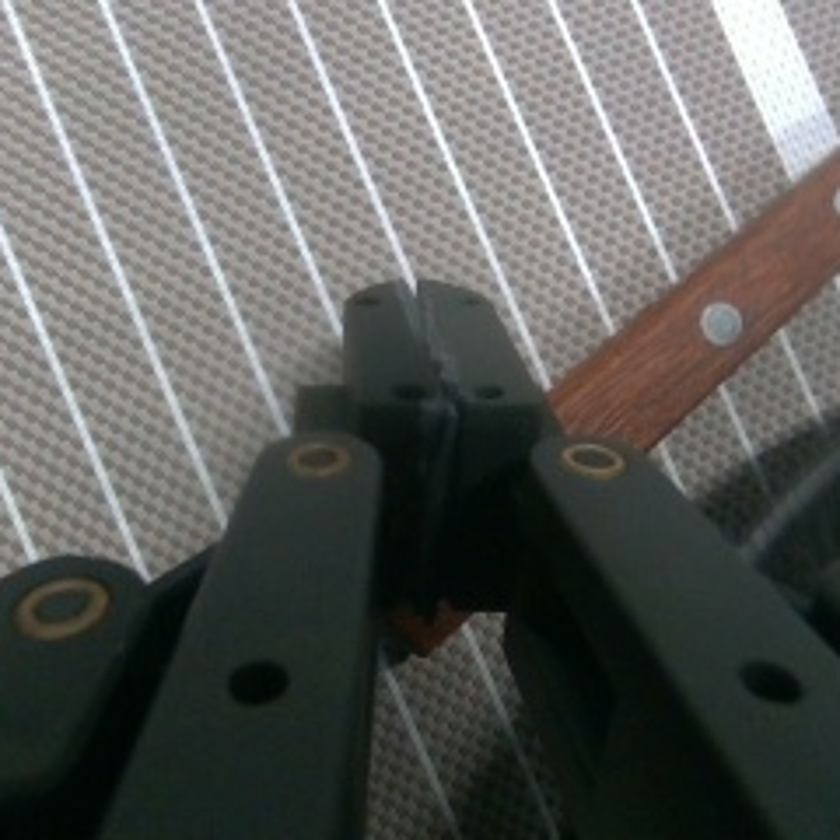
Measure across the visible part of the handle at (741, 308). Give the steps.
Actual size: about 1.3 cm
Edges: (703, 266), (769, 339)
Apparent size = sqrt((769 - 703)^2 + (339 - 266)^2) = 98 px
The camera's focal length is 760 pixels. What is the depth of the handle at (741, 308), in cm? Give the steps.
Depth = focal length * actual size / apparent size = 760 * 1.3 / 98 = 10.1 cm
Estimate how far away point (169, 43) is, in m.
0.106
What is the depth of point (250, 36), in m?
0.108
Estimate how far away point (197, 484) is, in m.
0.103
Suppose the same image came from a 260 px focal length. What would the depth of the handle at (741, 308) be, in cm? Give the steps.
Depth = focal length * actual size / apparent size = 260 * 1.3 / 98 = 3.4 cm
